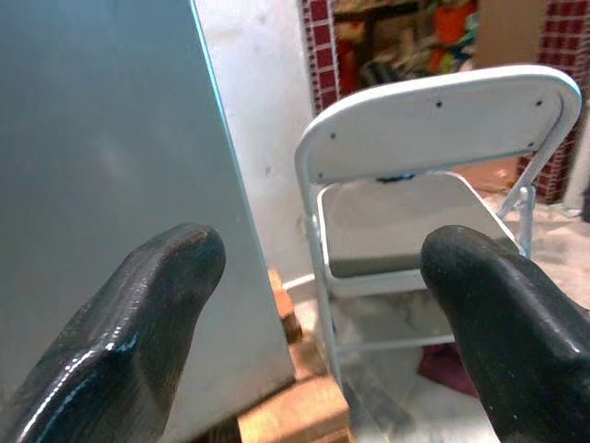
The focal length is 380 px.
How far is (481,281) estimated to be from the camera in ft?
0.26

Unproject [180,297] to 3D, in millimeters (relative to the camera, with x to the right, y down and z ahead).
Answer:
(-24, 15, 77)

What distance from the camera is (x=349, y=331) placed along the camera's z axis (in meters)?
1.09

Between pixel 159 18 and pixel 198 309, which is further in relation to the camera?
pixel 159 18

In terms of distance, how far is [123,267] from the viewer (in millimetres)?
75

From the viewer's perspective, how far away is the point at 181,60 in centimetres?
45.2

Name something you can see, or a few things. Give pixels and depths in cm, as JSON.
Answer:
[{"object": "white folding chair", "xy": [415, 211], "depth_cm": 84.8}]

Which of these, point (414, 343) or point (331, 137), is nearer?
point (331, 137)

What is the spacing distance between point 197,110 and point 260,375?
0.55 metres

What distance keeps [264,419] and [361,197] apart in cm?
53.8

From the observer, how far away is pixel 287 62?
89.7cm

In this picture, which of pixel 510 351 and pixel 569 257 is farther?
pixel 569 257

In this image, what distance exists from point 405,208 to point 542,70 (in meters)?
0.42

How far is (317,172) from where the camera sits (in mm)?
627

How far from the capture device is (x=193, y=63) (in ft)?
1.49

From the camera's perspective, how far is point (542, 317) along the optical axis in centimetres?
6.3

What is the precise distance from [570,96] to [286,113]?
1.955 ft

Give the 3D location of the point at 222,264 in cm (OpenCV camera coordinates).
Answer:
(-2.0, 1.1, 10.1)
